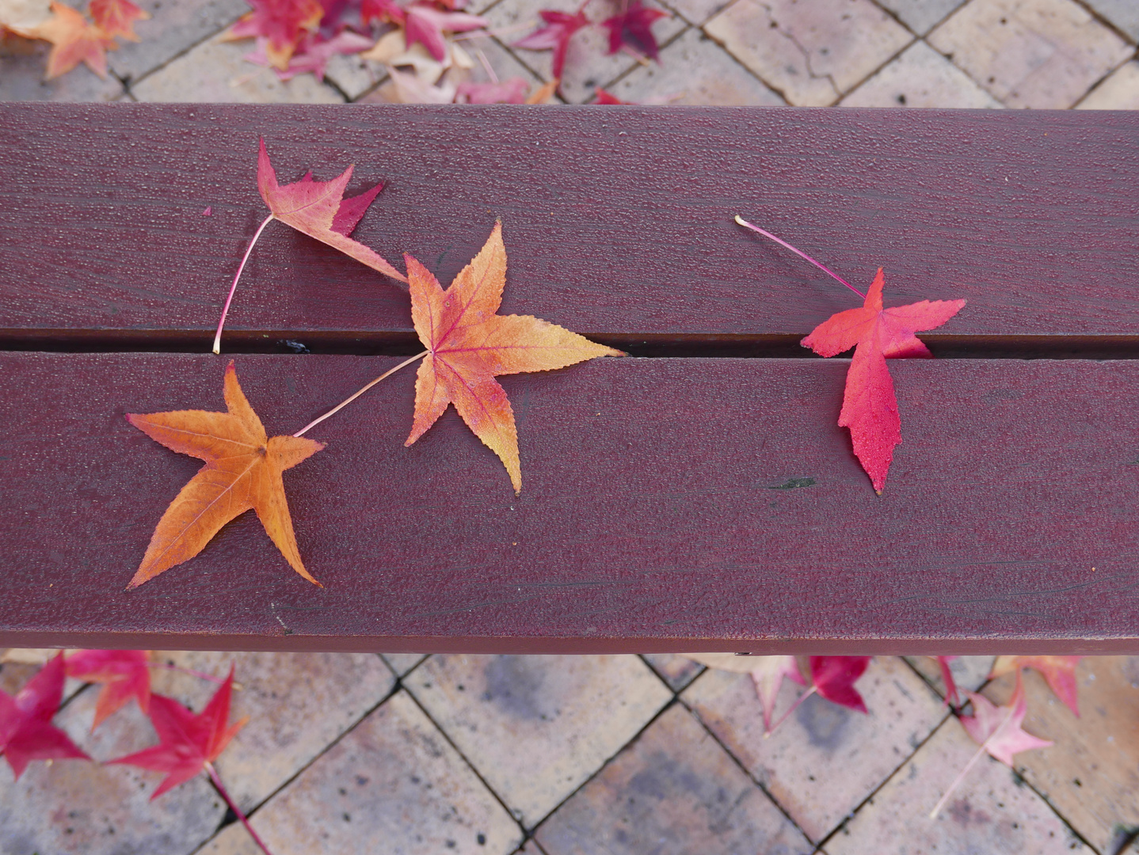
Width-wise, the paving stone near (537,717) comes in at 10 cm.
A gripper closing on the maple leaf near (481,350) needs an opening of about 8 cm.
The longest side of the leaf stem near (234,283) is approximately 5 cm.
